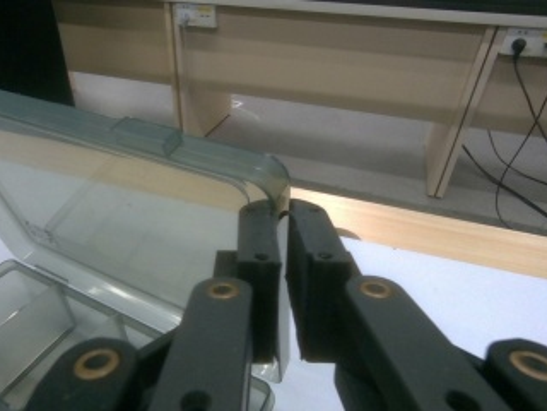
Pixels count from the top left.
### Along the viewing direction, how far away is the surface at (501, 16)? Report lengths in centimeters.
Measured from the camera, the surface at (501, 16) is 124.2 cm away.

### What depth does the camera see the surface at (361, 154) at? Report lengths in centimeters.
Looking through the camera, the surface at (361, 154) is about 198.3 cm away.

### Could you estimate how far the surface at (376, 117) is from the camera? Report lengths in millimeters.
From the viewpoint of this photo, the surface at (376, 117) is 2417 mm away.

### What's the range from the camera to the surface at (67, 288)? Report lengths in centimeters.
Relative to the camera, the surface at (67, 288) sits at a depth of 22.5 cm.

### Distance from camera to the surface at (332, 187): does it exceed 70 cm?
Yes

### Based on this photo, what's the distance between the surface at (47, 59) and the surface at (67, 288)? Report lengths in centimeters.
The straight-line distance between the surface at (47, 59) and the surface at (67, 288) is 123.9 cm.

